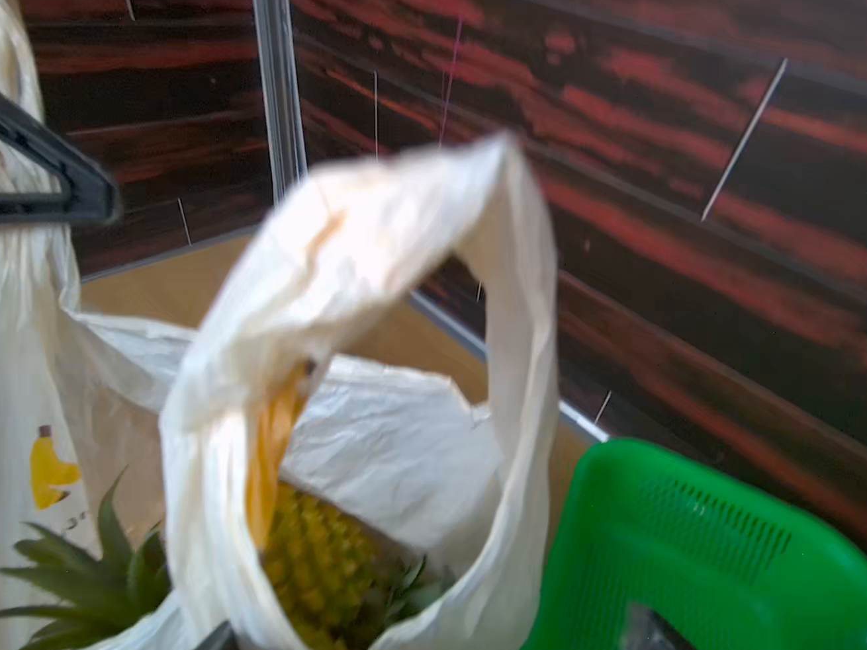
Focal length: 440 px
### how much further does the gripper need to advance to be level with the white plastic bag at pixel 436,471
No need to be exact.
Around 12 centimetres forward.

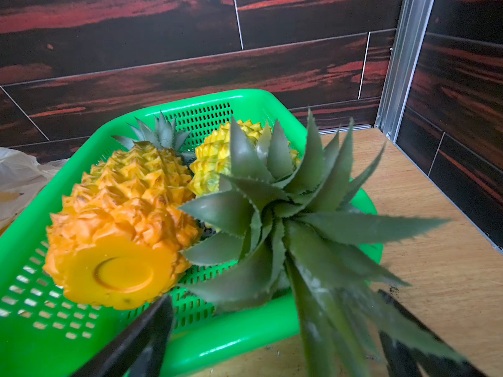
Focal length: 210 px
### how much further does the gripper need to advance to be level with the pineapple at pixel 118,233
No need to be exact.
Around 5 centimetres forward.

